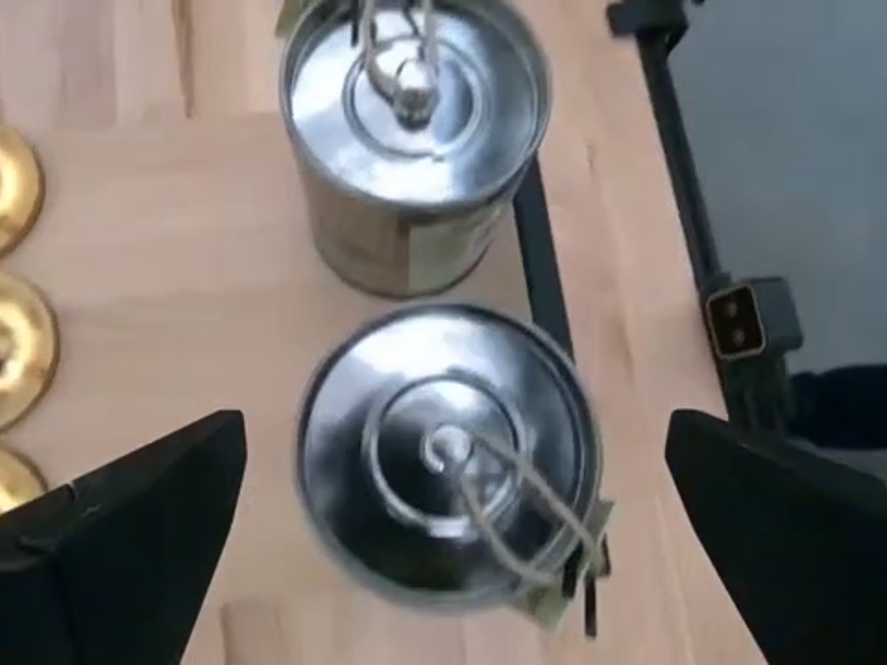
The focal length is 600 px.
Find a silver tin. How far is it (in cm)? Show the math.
Location: (409, 178)
Opposite edges: (294, 148), (536, 148)
Apparent span = 536 - 294 = 242 px
True span ≈ 6.7 cm
Depth = focal length × true span / apparent span = 600 × 6.7 / 242 = 16.6 cm
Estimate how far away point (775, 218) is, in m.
1.26
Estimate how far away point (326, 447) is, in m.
0.14
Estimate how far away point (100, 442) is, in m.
0.23
